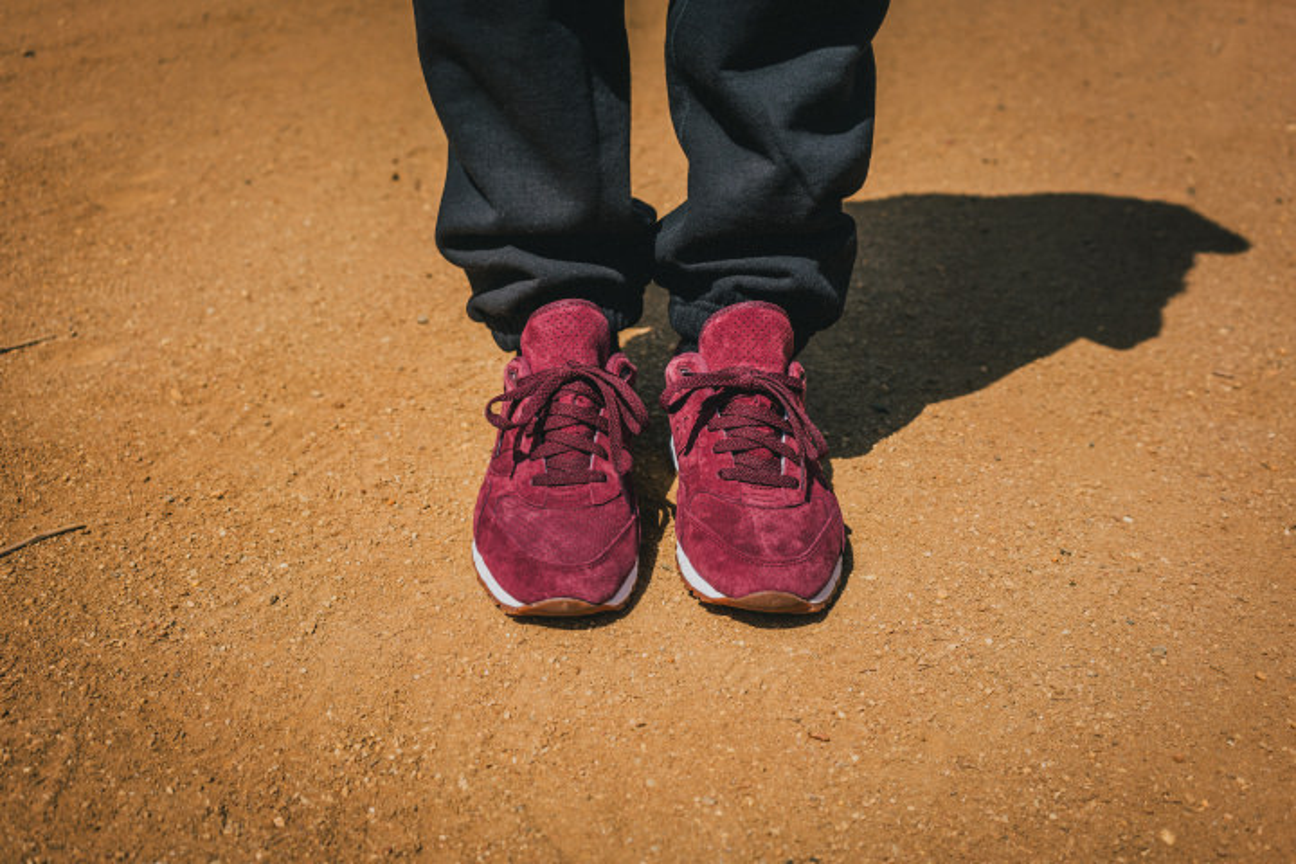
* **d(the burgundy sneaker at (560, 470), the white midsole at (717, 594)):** 131 millimeters
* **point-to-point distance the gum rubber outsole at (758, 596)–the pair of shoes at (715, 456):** 106 millimeters
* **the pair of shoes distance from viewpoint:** 713 millimeters
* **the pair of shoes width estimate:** 224 millimeters
